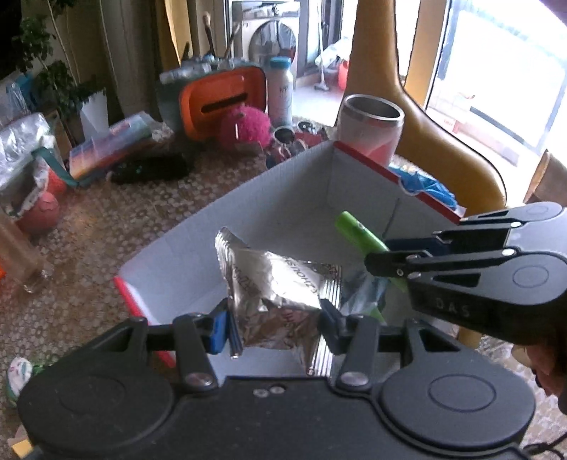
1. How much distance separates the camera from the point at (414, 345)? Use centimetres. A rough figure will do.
That's 7 centimetres.
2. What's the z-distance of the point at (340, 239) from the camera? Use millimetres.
Looks like 331 millimetres.
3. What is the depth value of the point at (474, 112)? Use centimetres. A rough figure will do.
Roughly 160 centimetres.
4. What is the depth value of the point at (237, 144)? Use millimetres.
About 418 millimetres from the camera.
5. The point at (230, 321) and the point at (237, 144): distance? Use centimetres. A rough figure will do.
Approximately 36 centimetres.
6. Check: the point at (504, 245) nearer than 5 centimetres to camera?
no
